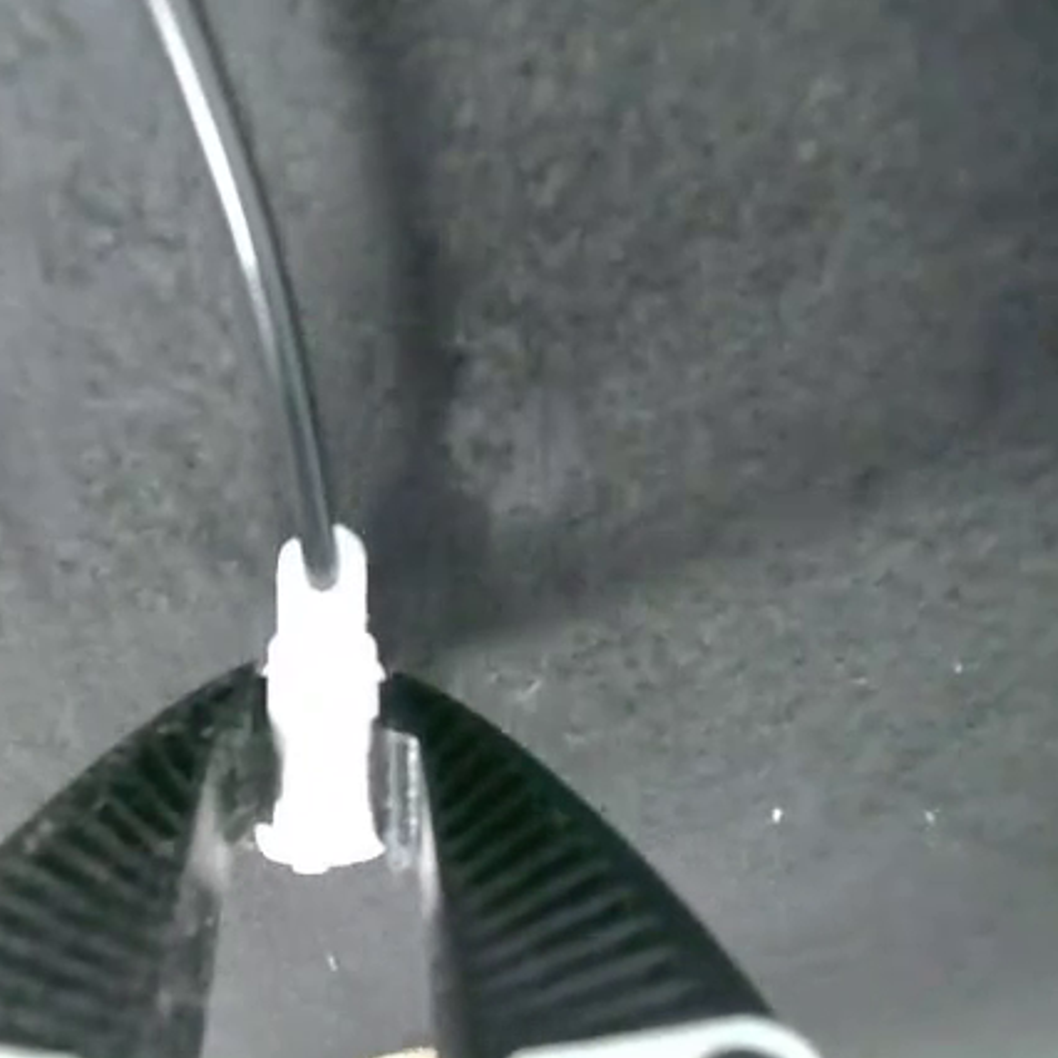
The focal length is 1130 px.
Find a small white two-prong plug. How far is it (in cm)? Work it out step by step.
Pixel: (324, 751)
Opposite edges: (266, 699), (378, 701)
Span in the image = √((378 − 266)² + (701 − 699)²) = 112 px
Physical span ≈ 1.2 cm
Distance = focal length × physical span / span in the image = 1130 × 1.2 / 112 = 12.1 cm
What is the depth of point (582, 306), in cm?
9.2
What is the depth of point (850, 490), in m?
0.106
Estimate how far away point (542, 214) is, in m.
0.086
